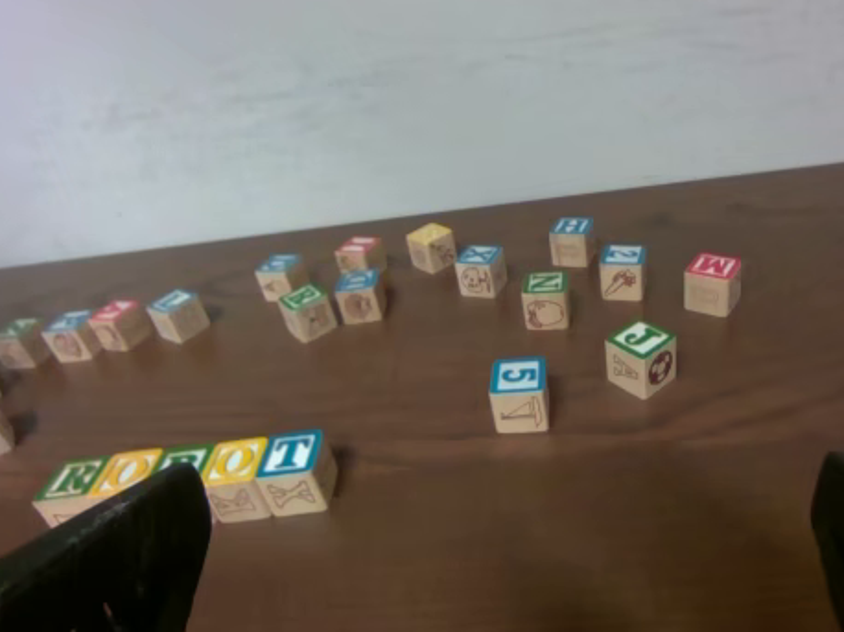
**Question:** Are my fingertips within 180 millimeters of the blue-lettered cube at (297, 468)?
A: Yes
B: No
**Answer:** B

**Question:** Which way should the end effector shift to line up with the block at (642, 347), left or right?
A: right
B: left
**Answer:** A

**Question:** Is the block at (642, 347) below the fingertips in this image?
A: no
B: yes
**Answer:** A

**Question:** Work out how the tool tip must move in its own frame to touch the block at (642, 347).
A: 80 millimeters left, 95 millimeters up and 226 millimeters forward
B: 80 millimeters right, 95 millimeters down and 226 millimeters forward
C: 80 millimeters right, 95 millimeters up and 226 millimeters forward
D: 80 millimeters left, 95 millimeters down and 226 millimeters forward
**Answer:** B

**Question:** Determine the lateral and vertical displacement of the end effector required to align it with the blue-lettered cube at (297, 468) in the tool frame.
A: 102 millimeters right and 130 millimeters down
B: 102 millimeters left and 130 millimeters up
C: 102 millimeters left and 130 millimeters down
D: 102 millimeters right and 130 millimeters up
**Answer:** C

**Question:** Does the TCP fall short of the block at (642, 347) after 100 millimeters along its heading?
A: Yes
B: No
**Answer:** A

